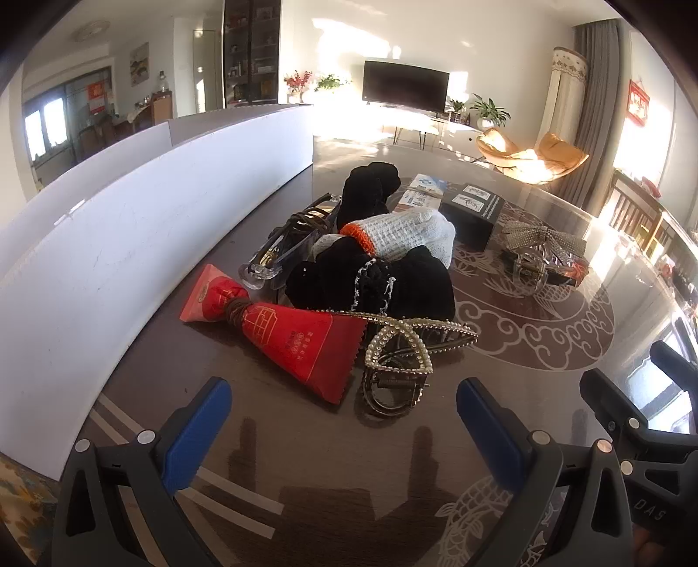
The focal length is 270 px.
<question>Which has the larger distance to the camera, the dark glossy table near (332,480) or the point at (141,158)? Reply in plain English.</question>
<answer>That would be the point at (141,158).</answer>
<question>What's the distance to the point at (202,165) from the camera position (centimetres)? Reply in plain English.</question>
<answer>I'd estimate 15.6 cm.</answer>
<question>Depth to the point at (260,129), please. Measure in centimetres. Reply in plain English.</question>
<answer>20.5 cm, roughly.</answer>
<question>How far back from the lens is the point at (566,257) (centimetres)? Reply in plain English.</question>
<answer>I'd estimate 15.5 cm.</answer>
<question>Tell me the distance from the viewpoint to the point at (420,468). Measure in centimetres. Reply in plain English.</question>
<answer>Roughly 10.5 cm from the viewpoint.</answer>
